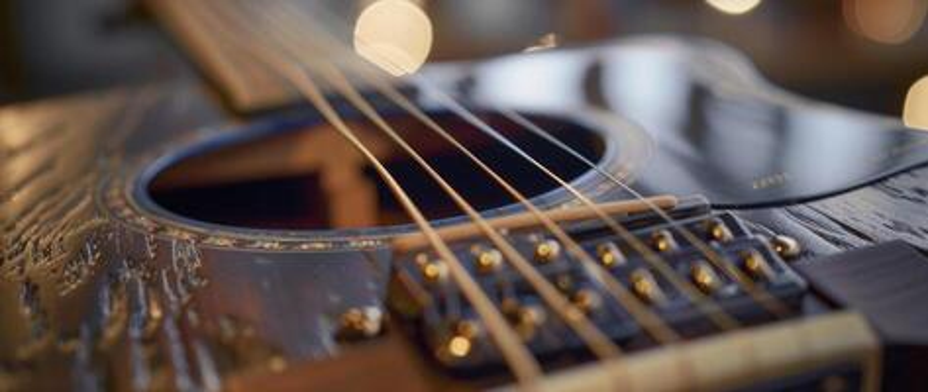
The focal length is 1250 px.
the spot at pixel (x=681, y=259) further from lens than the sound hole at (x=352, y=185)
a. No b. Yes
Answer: a.
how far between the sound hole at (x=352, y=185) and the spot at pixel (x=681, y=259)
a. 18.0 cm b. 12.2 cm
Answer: b.
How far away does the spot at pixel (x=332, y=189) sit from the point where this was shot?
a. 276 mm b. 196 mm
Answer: a.
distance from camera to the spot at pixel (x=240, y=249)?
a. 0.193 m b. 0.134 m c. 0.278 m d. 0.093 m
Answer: a.
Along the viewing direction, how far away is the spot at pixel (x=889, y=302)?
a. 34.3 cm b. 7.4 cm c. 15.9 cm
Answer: c.
